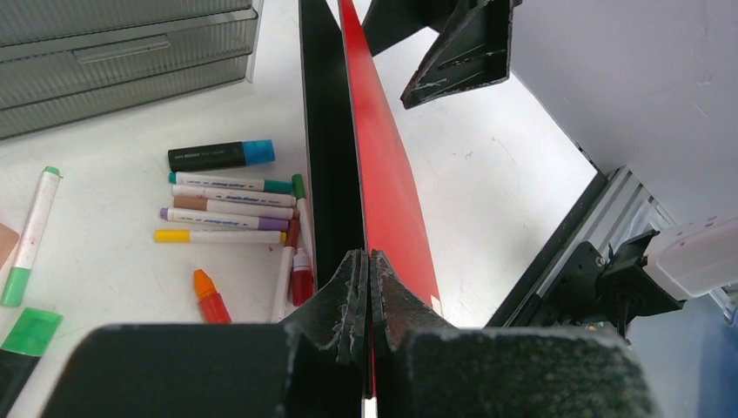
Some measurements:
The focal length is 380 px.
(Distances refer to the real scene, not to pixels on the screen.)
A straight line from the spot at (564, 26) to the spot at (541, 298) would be 44cm long.
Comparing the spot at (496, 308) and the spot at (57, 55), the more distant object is the spot at (496, 308).
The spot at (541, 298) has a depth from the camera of 50cm.
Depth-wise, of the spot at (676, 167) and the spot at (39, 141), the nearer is the spot at (39, 141).
